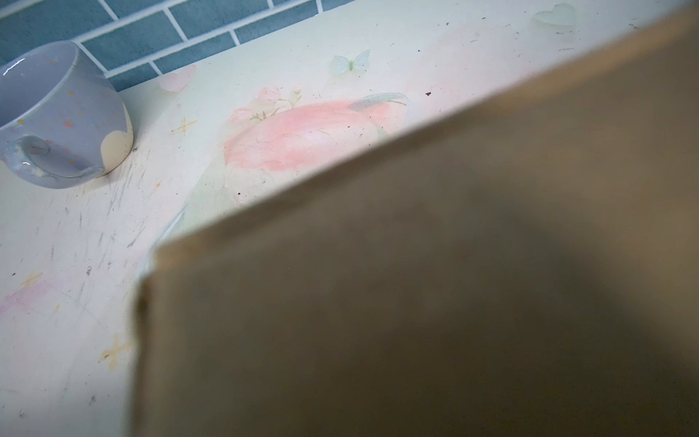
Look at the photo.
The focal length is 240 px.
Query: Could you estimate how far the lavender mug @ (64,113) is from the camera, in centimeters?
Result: Looks like 20.8 centimeters.
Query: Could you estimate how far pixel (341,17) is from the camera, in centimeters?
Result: Looks like 30.7 centimeters.
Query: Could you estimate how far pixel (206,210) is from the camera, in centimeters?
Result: Looks like 22.3 centimeters.
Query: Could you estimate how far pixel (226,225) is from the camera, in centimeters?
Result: Looks like 21.1 centimeters.
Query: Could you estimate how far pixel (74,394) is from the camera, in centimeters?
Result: Looks like 17.8 centimeters.
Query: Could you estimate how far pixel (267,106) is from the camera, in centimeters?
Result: Looks like 26.6 centimeters.
